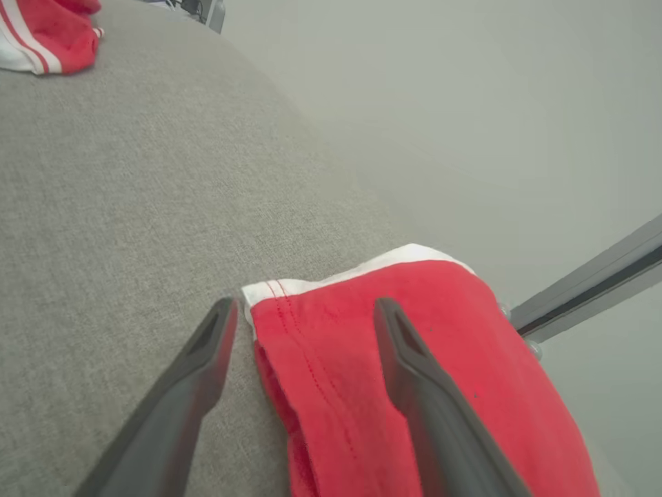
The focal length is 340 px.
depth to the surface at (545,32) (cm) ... 48.3
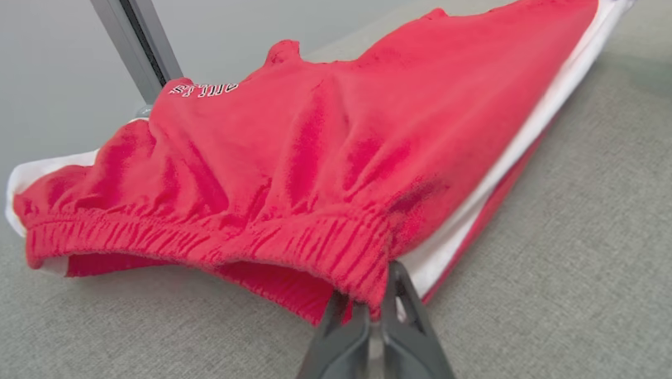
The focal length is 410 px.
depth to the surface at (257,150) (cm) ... 22.6
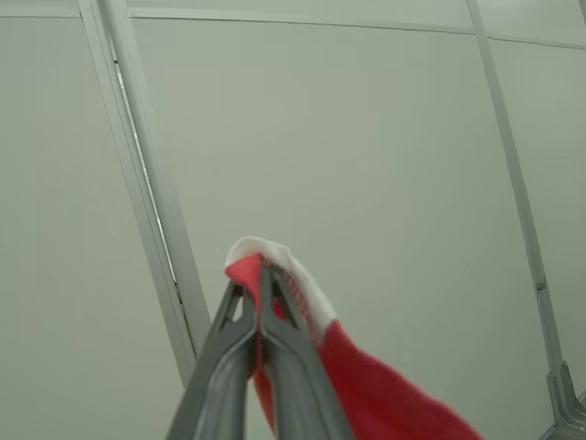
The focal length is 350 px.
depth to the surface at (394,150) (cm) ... 71.8
